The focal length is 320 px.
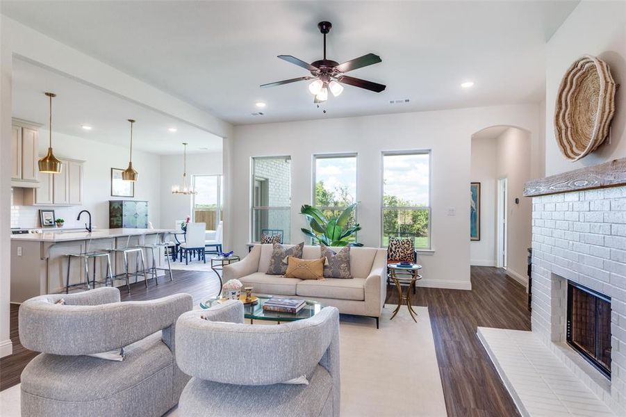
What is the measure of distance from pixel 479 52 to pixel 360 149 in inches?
105

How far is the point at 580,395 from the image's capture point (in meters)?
2.07

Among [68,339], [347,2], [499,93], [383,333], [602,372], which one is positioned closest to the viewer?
[68,339]

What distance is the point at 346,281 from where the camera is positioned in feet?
12.6

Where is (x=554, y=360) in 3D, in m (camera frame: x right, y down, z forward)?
(1.91, 1.21, 2.56)

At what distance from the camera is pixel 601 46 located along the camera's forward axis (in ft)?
7.53

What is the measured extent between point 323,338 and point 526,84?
15.0 ft

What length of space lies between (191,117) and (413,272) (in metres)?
4.15

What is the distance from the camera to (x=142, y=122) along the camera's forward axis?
6.22m

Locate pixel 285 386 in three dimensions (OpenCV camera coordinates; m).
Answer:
(-0.12, 0.80, 1.46)

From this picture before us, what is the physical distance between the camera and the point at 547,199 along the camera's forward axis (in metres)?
2.91

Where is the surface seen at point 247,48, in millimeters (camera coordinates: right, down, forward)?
(-684, -1676, 3375)

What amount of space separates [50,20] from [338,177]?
175 inches

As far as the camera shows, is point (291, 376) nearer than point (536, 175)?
Yes

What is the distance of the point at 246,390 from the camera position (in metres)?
1.41

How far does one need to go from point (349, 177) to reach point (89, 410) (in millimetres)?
5066

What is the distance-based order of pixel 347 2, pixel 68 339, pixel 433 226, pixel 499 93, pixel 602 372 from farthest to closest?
pixel 433 226 > pixel 499 93 > pixel 347 2 > pixel 602 372 > pixel 68 339

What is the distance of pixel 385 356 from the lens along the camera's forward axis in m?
2.81

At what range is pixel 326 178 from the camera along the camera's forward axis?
6195mm

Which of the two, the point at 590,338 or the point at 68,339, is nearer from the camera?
the point at 68,339

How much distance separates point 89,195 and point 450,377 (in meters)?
8.41

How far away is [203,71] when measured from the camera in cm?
395

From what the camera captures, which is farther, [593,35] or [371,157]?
[371,157]
